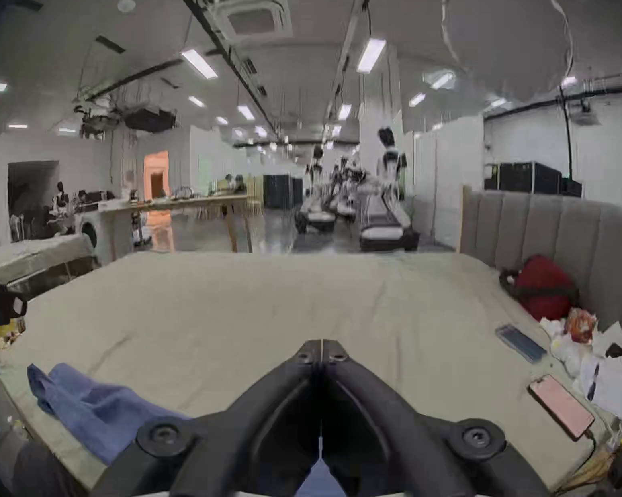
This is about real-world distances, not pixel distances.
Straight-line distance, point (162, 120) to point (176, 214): 10.0 ft.
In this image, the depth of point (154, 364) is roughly 1.1 ft.
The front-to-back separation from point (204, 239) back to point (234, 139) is 10.9 ft.
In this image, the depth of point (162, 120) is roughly 17.1 ft.
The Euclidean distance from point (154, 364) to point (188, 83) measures 29.5 ft.
